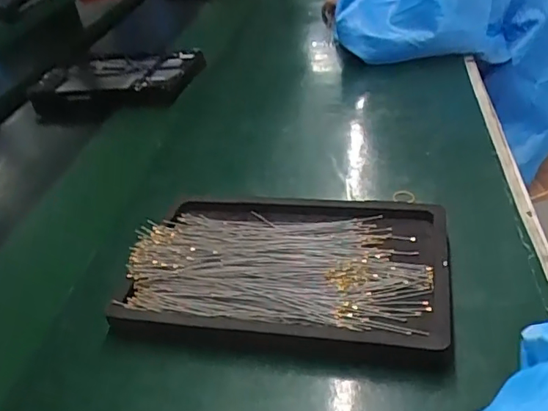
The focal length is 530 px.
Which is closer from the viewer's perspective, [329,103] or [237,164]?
[237,164]

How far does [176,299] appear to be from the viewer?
0.405 metres

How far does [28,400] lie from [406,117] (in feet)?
1.558

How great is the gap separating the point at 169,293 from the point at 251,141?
0.281 m

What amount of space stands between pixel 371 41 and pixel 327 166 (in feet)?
0.993

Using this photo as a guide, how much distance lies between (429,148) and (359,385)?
0.313m

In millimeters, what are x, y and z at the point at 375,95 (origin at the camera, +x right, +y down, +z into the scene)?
(132, -141, 688)

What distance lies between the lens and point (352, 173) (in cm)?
54.9

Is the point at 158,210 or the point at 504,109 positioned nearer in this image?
the point at 158,210

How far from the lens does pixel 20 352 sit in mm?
413

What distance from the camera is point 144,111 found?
2.432ft

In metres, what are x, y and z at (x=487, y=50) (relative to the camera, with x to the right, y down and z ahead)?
(0.302, -0.219, 0.755)

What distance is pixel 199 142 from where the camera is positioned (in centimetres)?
64.5

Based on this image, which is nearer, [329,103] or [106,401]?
[106,401]

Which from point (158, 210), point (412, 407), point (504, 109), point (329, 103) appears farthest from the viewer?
point (504, 109)

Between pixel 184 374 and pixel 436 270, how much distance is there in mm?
197

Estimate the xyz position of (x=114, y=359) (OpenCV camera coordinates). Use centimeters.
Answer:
(-11.6, 11.2, 38.7)

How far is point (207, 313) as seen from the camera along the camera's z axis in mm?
389

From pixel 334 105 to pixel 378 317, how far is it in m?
0.395

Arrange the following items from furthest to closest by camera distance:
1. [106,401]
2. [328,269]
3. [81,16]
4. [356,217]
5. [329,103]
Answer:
[81,16]
[329,103]
[356,217]
[328,269]
[106,401]

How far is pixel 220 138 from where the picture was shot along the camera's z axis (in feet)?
2.107

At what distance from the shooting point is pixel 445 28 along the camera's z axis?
71.0 cm

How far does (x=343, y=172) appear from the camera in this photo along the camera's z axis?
553 mm
